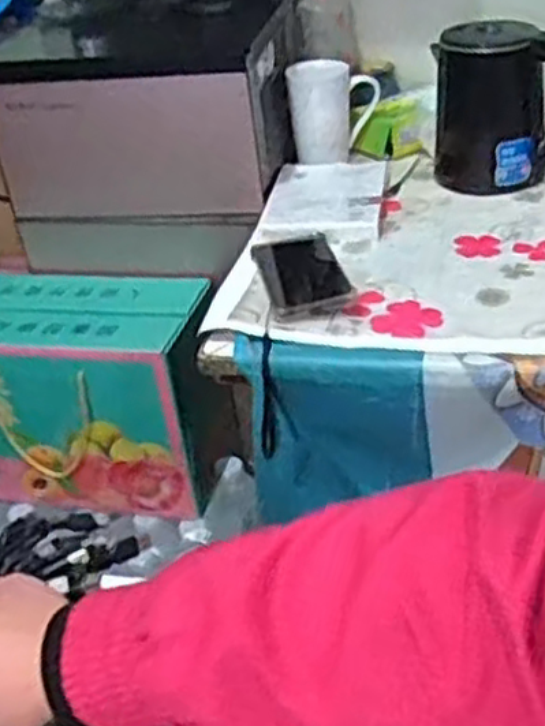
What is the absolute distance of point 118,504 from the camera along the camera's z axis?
1127 mm

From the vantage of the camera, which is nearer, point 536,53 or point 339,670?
point 339,670

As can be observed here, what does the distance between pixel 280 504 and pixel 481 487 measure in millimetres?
506

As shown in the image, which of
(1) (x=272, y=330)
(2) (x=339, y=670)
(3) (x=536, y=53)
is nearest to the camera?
(2) (x=339, y=670)

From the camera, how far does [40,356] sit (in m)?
1.011

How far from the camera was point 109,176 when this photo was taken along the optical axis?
107.1 centimetres

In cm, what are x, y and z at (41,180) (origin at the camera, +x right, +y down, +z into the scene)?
(-26.6, -21.2, 108.8)

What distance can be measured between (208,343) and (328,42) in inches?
21.04

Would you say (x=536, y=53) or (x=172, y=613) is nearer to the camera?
(x=172, y=613)

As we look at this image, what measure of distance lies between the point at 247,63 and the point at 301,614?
73.4cm

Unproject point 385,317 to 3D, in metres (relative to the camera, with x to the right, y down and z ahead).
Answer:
(0.104, -0.043, 0.853)

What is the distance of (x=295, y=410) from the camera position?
0.840 m

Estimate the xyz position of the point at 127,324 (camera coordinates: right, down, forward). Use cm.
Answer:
(-15.8, -4.4, 103.4)

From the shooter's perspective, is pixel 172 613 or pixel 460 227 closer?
pixel 172 613

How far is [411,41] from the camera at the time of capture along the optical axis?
4.056ft

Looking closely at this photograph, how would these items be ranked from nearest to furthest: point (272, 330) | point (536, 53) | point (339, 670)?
point (339, 670) < point (272, 330) < point (536, 53)

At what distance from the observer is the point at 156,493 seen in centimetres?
110.5

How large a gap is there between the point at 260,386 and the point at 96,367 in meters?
0.247

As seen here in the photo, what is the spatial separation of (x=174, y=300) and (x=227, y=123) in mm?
209

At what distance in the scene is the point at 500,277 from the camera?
0.892 metres

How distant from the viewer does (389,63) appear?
4.112ft

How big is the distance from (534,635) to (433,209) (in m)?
0.720

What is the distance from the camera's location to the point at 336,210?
100.6cm
